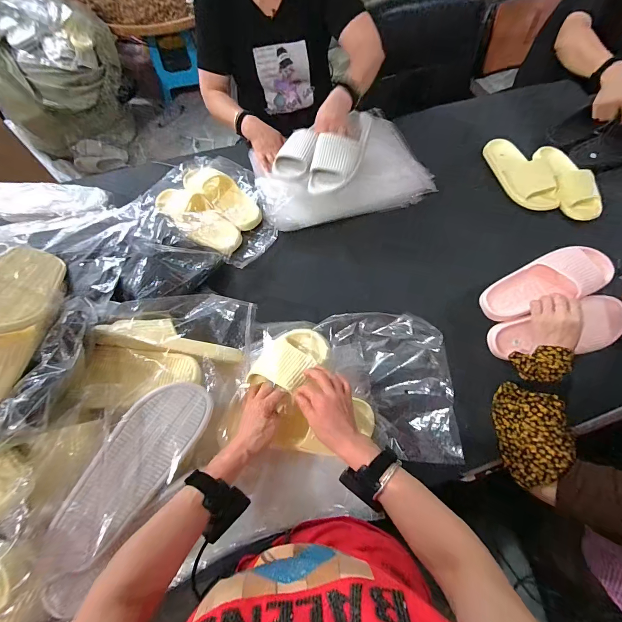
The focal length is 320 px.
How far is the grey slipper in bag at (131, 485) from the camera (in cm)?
46.1
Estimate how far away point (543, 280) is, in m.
0.630
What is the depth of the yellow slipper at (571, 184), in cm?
86.7
